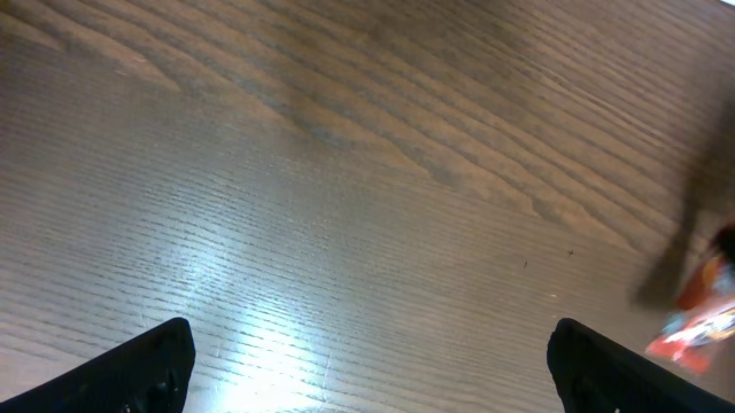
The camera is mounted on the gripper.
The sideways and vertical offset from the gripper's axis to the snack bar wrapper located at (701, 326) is 24.7 centimetres to the right and 12.9 centimetres down.
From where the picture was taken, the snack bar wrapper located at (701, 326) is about 27.6 centimetres away.
